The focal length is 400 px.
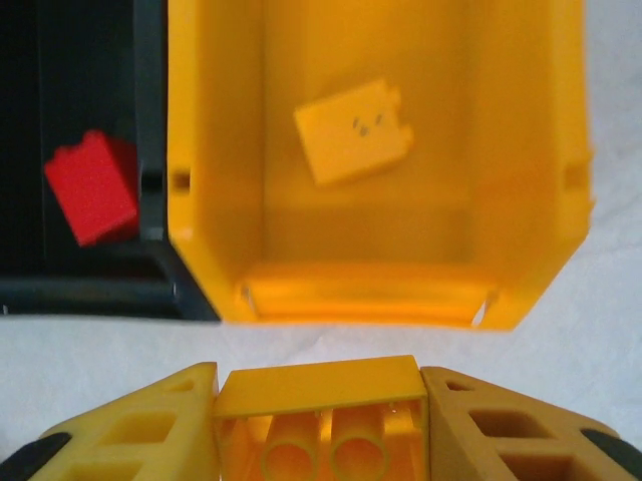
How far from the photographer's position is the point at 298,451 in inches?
3.04

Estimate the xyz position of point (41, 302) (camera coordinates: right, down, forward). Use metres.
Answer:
(-0.123, 0.027, 0.174)

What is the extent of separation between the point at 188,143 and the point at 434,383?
9.4 centimetres

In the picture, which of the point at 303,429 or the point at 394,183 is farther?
the point at 394,183

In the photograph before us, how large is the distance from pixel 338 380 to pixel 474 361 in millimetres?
132

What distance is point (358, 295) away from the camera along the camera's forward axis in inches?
5.94

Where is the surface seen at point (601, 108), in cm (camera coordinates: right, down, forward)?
(13.0, -6.1, 17.7)

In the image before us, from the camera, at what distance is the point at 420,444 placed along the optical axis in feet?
0.224

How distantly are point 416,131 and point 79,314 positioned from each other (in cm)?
17.5

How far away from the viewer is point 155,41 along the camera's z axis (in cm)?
11.9

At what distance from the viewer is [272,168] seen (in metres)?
0.192

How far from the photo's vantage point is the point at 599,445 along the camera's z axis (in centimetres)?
5.8

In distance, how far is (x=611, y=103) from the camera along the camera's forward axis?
177 millimetres

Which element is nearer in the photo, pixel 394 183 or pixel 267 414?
pixel 267 414

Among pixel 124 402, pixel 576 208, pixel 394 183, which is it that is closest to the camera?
pixel 124 402

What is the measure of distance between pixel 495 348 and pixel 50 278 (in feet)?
0.664

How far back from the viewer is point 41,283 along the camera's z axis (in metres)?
0.165

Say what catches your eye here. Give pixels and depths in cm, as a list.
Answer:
- yellow container (216, 150): 13.1 cm
- red lego (92, 187): 17.0 cm
- black container (151, 120): 12.0 cm
- yellow lego (319, 395): 7.8 cm
